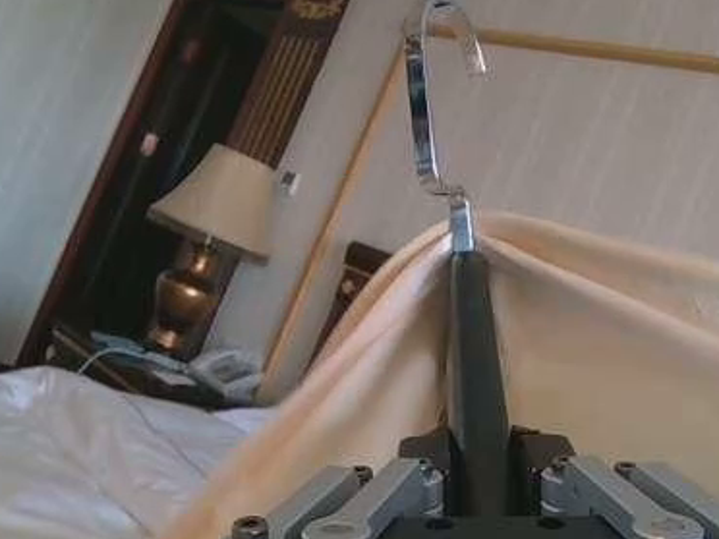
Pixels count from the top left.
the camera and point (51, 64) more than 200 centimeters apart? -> Yep
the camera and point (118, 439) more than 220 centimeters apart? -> Nope
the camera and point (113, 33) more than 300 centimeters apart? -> Yep
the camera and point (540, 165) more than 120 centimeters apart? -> Yep
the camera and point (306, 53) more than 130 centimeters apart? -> Yep
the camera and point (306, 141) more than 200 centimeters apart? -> Yep
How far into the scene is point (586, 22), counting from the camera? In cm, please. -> 225 centimeters
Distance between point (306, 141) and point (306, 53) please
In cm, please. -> 39 centimeters
